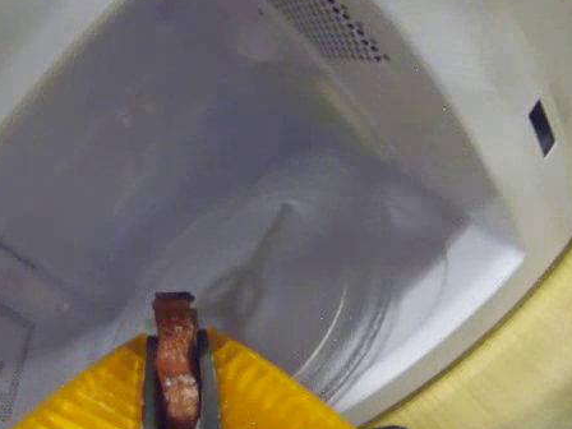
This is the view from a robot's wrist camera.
[request] As seen in the photo, which lies farther from the camera: point column 466, row 402 or point column 162, row 305? Format: JSON
[reply] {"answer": "point column 466, row 402"}
[request] As seen in the photo, which lies farther from the camera: point column 162, row 318 or point column 67, row 4? Format: JSON
[reply] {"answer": "point column 162, row 318"}
[request] As seen in the photo, which lies farther from the camera: point column 294, row 388 or point column 330, row 289? Format: JSON
[reply] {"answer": "point column 330, row 289"}
[request] Check: point column 79, row 414 nearer than 5 in to camera? Format: JSON
[reply] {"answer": true}
[request] Based on this photo, what's the distance between point column 79, row 414 and point column 67, row 4 (inches)? Format: JSON
[reply] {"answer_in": 4.2}
